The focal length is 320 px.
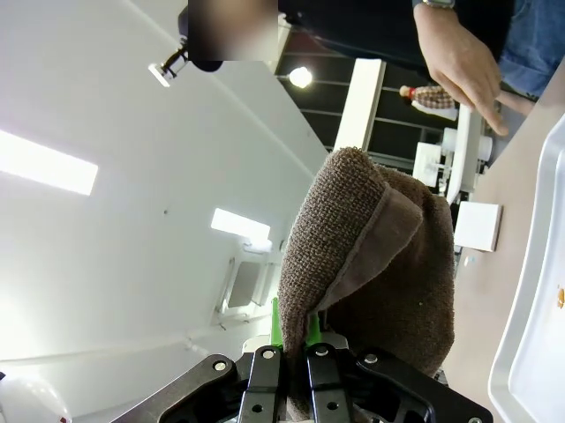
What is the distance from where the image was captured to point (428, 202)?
0.138 m

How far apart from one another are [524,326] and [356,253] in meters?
0.379

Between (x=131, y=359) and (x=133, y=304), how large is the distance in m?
0.467

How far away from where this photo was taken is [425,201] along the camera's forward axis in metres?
0.138

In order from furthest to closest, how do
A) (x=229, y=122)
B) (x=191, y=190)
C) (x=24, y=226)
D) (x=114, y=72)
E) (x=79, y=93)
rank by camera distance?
(x=229, y=122) → (x=191, y=190) → (x=114, y=72) → (x=79, y=93) → (x=24, y=226)

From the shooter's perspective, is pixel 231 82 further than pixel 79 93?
Yes

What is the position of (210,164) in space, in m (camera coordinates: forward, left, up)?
(2.541, 0.583, 0.435)

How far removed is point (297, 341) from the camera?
0.353 feet

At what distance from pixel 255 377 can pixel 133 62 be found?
6.767 ft

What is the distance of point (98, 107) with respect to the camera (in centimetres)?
154.1

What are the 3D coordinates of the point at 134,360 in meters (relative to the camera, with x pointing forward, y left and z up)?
(2.106, 1.124, -1.084)

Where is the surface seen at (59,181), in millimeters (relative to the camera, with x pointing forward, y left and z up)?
(1427, 1190, 198)

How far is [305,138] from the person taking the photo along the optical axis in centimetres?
398.3

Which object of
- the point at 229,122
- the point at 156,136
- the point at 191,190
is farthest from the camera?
the point at 229,122

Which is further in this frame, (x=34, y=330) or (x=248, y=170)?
(x=248, y=170)

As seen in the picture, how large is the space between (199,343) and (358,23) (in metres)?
2.940

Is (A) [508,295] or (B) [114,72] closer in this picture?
(A) [508,295]

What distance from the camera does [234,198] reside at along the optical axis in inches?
115.30

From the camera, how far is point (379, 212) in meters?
0.108

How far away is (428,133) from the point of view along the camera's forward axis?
5182 millimetres

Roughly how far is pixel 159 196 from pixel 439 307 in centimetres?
220.2

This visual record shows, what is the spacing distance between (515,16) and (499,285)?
498 mm

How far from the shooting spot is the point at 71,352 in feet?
5.237
